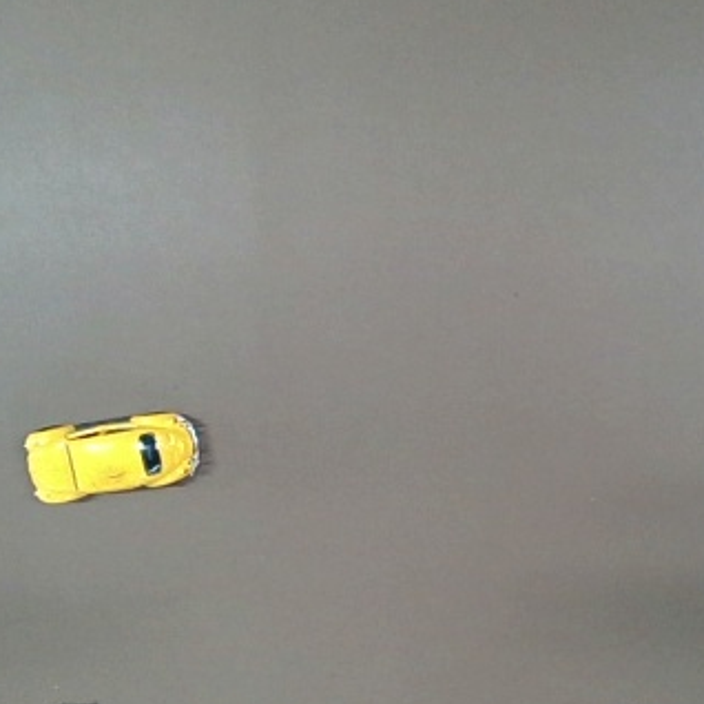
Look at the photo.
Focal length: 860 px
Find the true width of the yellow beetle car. 4.3 centimetres
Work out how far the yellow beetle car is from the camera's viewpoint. 53.0 centimetres
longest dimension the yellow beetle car 10.8 centimetres
